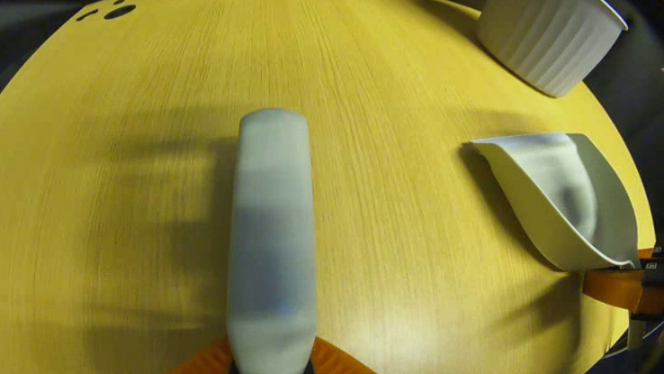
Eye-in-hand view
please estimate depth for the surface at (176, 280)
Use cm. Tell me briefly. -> Somewhere near 13.6 centimeters.
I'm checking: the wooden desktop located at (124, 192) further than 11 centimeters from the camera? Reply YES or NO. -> YES.
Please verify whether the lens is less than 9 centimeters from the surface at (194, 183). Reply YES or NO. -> NO.
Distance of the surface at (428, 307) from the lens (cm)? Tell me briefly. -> Close to 15.6 centimeters.
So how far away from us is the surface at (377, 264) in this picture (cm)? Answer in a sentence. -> That's 16.3 centimeters.
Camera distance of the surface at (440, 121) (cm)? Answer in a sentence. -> It's 22.5 centimeters away.
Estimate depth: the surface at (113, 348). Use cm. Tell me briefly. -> Roughly 10.7 centimeters.
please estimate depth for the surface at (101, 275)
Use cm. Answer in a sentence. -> The depth is 12.5 centimeters.
